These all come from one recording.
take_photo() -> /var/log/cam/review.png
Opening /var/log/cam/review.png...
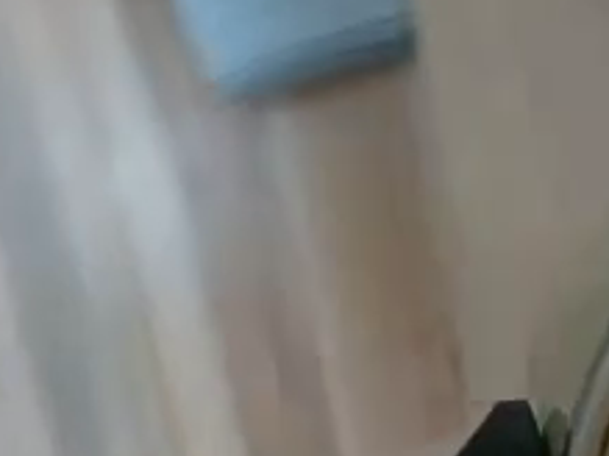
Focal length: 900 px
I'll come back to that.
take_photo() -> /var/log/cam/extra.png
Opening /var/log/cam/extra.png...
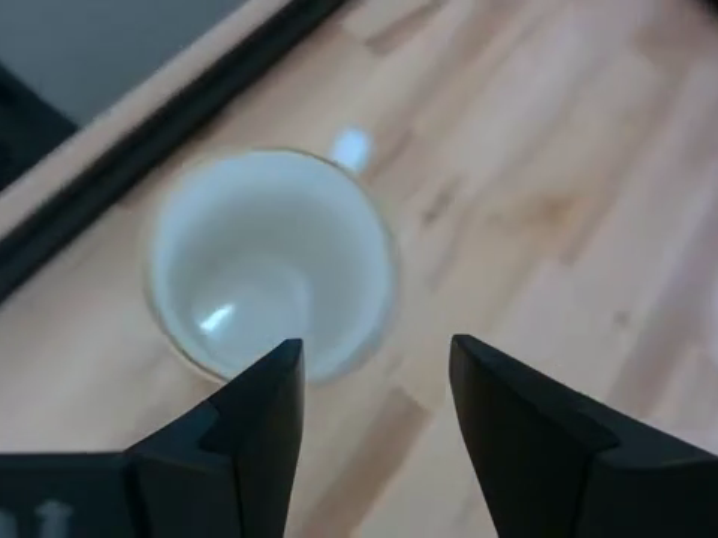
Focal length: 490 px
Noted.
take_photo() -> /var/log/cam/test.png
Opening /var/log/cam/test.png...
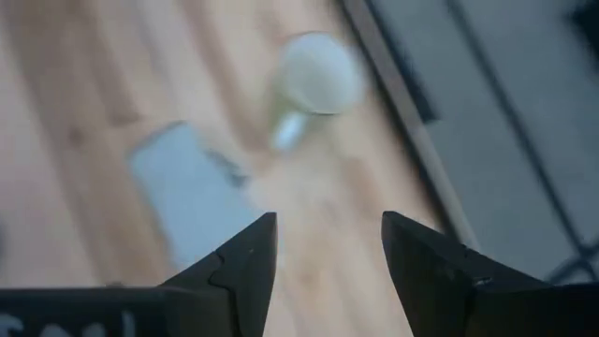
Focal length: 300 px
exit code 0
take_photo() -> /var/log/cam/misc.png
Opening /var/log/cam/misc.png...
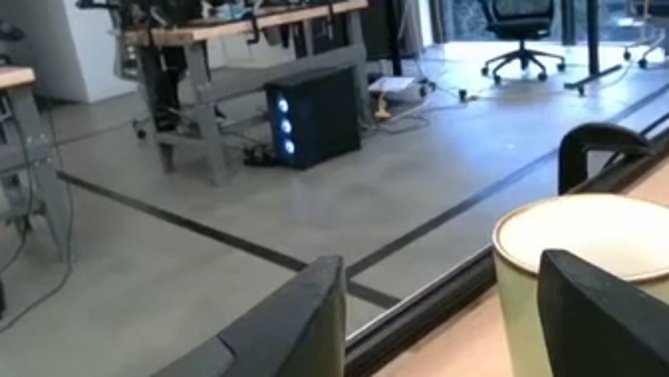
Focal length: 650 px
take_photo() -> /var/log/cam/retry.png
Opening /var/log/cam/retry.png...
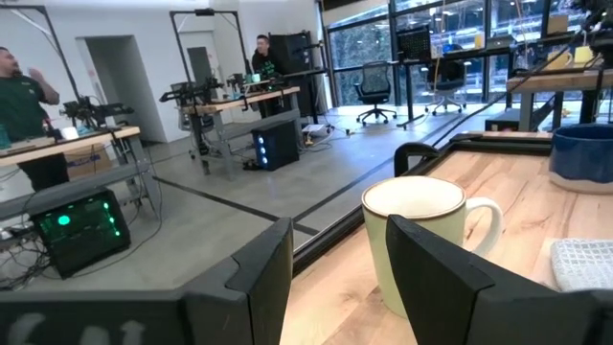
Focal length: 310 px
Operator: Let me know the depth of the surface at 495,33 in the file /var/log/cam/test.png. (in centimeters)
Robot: 177.5
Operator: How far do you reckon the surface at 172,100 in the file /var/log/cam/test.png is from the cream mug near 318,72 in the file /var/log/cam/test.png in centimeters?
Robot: 19.4
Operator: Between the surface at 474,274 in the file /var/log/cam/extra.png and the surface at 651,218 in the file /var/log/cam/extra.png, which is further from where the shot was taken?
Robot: surface at 651,218 in the file /var/log/cam/extra.png
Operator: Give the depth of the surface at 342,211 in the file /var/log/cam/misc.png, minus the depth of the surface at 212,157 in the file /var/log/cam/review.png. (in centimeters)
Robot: 258.0
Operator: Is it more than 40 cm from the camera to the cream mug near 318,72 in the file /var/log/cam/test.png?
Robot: no
